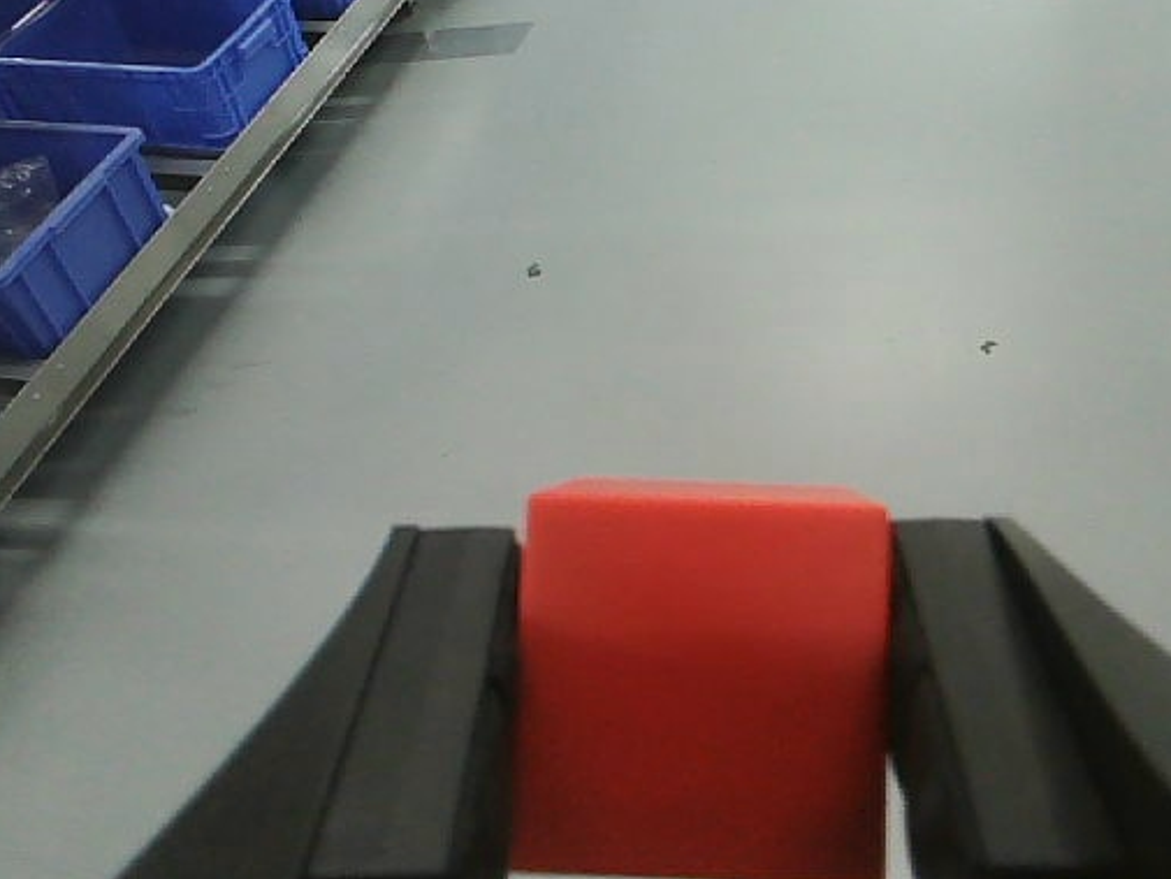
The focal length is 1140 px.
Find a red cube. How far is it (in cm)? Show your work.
Position in the image: (703, 676)
Edges: (519, 675), (885, 687)
Size in pixels = sqrt((885 - 519)^2 + (687 - 675)^2) = 366 px
Actual size: about 3.5 cm
Distance = focal length * actual size / size in pixels = 1140 * 3.5 / 366 = 10.9 cm
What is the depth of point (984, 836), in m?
0.085
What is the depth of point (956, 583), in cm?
11.0
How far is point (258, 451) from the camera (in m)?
1.694
